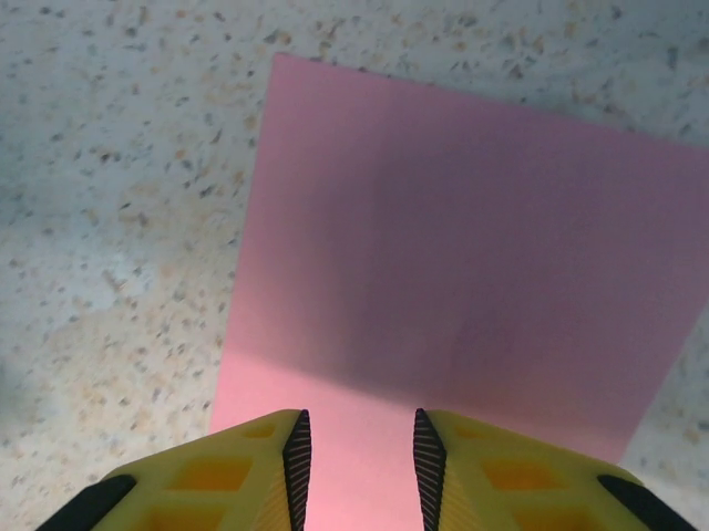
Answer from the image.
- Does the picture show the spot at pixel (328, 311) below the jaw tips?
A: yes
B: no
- B
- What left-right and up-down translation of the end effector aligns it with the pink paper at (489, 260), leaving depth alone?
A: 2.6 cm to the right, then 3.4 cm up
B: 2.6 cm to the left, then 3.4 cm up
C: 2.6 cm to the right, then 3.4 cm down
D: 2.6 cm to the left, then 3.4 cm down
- A
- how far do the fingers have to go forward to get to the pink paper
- 1.4 cm
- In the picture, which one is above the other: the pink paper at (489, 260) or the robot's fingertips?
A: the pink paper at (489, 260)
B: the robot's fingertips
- A
